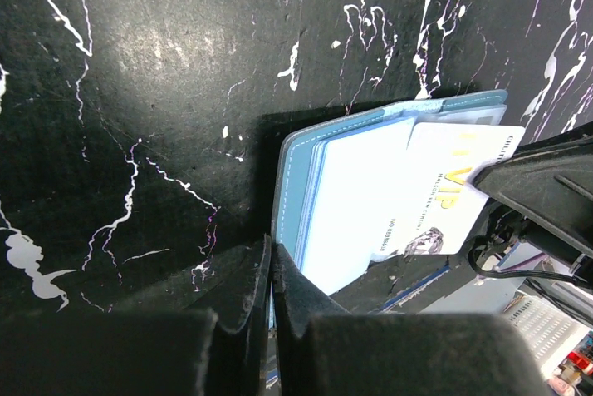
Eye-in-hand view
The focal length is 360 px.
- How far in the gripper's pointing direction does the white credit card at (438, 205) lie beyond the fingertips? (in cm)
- 4.0 cm more.
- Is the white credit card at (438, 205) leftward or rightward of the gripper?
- Right!
